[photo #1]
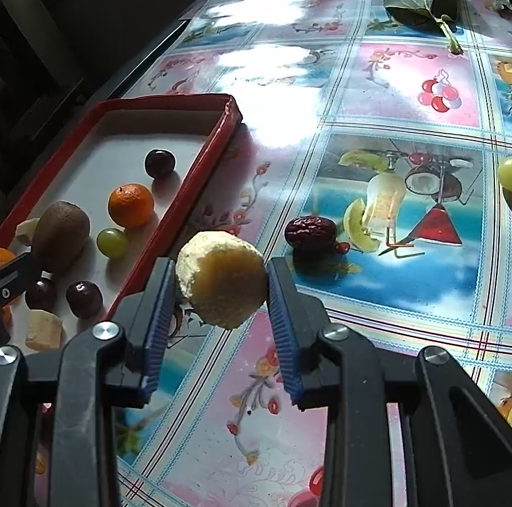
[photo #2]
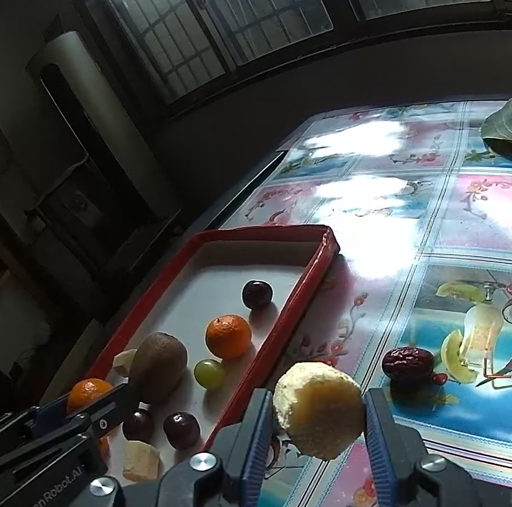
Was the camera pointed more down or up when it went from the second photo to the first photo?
down
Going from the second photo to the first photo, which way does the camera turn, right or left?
right
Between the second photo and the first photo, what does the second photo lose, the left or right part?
right
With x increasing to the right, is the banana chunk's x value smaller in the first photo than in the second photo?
yes
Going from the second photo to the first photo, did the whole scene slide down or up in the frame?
up
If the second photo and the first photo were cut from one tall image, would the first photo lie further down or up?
down
